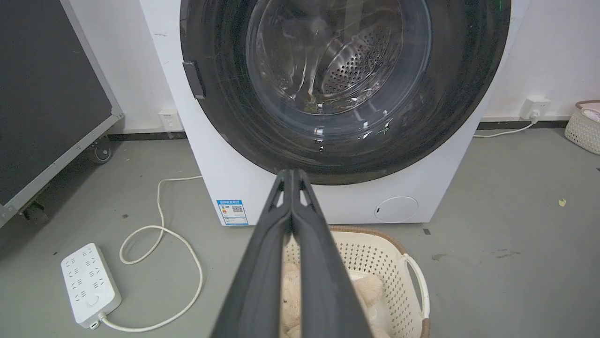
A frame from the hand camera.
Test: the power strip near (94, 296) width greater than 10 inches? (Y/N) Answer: N
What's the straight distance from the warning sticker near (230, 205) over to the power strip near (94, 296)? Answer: Close to 15.3 inches.
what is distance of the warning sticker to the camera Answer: Depth: 24.4 inches.
